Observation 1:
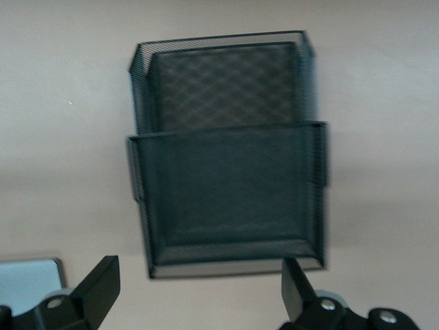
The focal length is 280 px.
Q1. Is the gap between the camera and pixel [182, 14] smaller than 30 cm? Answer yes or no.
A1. No.

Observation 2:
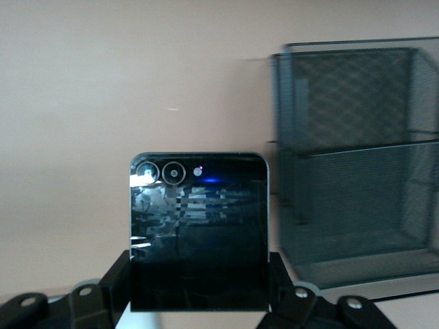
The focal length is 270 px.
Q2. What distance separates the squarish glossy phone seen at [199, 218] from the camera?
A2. 14.4 cm.

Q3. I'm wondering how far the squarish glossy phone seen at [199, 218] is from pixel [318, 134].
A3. 35.6 cm.

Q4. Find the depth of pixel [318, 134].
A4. 44.4 cm.

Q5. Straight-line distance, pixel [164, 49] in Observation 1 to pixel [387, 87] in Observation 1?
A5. 39.1 cm.

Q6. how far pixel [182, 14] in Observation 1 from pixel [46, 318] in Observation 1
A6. 48.2 cm.

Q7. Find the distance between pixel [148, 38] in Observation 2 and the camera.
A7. 39.2 cm.

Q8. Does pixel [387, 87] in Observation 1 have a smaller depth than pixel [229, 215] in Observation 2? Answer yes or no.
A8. No.

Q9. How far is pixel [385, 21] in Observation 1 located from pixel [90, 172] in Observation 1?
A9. 58.3 cm.

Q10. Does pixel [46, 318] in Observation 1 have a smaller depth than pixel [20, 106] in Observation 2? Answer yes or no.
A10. Yes.

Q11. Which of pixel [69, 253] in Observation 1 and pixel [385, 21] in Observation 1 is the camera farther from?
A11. Pixel [69, 253] in Observation 1.

